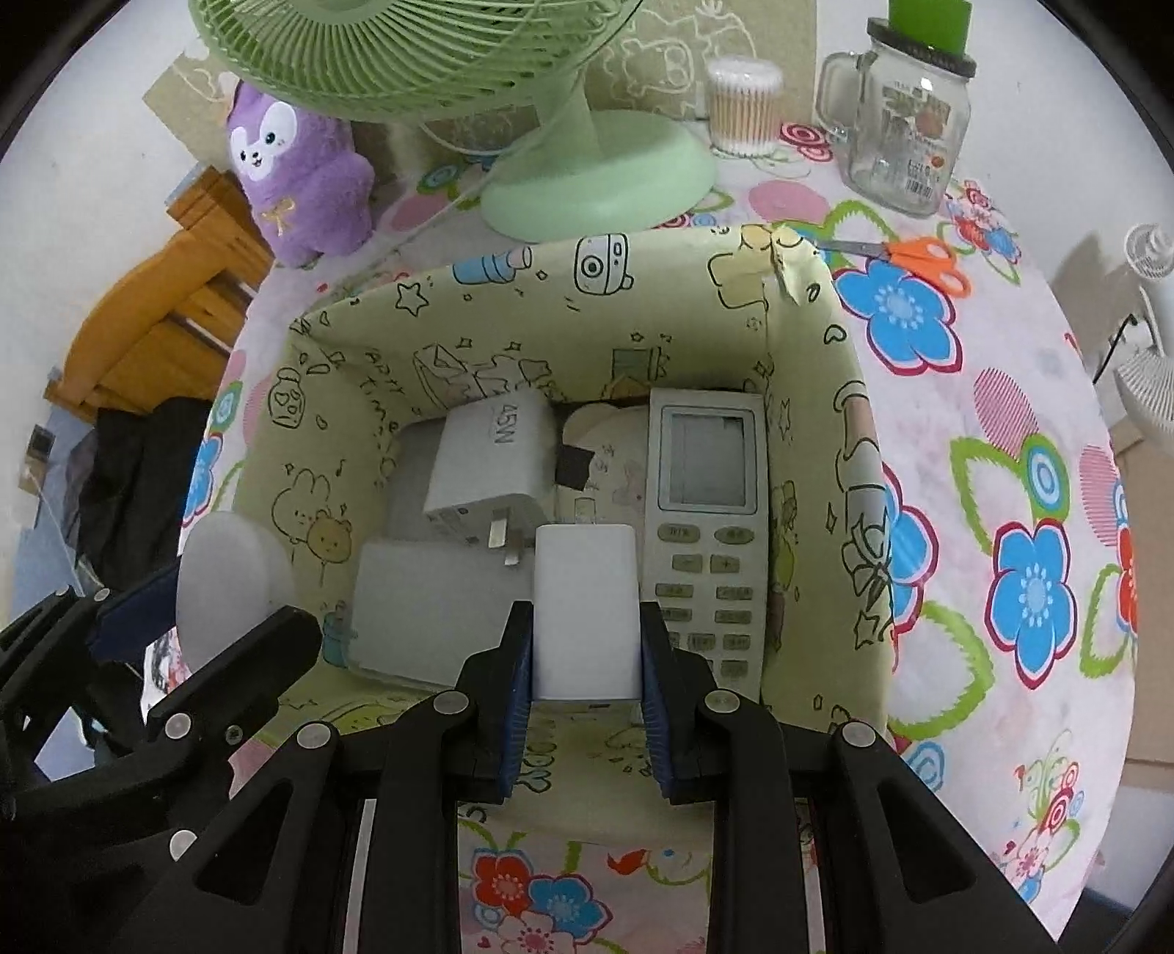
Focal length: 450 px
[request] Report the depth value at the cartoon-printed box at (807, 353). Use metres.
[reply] ~0.11 metres.
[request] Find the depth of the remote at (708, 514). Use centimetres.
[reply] ~15 centimetres.
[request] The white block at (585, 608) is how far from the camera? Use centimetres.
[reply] ~10 centimetres.
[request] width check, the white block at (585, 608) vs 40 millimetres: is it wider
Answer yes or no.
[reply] No.
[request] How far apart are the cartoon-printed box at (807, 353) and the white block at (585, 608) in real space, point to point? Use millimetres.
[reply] ~90 millimetres.
